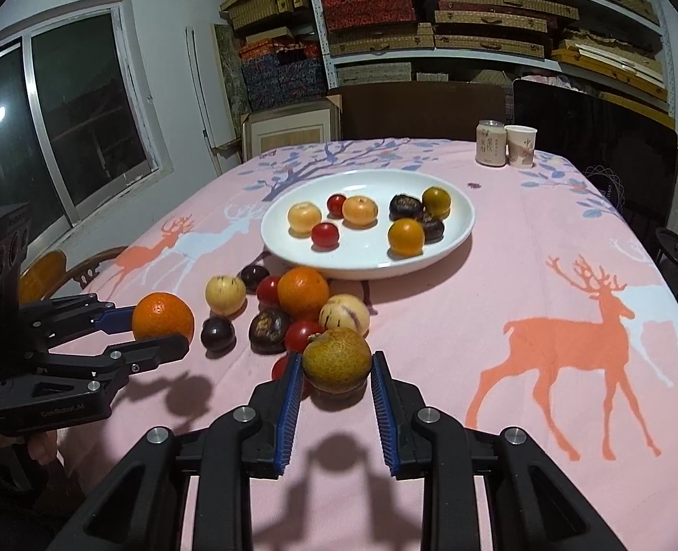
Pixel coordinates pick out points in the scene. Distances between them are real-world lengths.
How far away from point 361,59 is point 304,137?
1.756ft

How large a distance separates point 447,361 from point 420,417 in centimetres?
14.0

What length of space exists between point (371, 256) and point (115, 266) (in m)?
0.423

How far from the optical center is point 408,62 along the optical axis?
1138 mm

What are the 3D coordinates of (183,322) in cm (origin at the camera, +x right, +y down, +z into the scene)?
(-9.7, 2.9, 16.3)

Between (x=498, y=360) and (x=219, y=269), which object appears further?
(x=219, y=269)

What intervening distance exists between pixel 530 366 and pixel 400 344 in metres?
0.107

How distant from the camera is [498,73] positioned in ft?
3.319

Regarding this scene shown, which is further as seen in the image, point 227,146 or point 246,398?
point 227,146

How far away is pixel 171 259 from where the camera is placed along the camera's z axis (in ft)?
1.268

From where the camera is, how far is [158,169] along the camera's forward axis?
1294 millimetres

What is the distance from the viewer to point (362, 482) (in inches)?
5.56

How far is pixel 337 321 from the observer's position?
0.218 meters

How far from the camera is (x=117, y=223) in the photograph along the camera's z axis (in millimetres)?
1078

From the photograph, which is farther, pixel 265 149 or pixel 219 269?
pixel 265 149

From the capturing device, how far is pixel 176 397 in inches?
8.07

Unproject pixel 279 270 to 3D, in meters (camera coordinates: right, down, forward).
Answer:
(-0.068, -0.006, 0.329)

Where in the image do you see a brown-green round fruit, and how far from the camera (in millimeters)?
(337, 359), 112 millimeters
